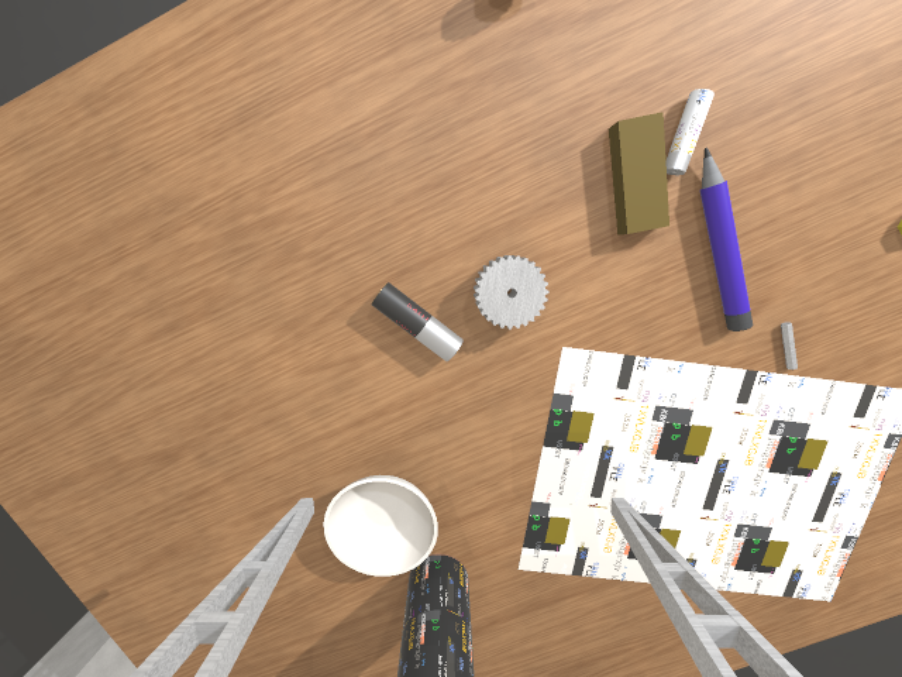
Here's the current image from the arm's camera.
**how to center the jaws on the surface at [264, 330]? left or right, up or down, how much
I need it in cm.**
left: 15.1, up: 2.1

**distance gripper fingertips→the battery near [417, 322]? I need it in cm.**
15.9

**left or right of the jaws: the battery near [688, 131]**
right

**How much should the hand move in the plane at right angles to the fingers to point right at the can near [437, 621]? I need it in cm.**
left: 1.5, down: 17.8

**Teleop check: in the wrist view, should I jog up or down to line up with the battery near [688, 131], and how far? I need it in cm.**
up: 15.8

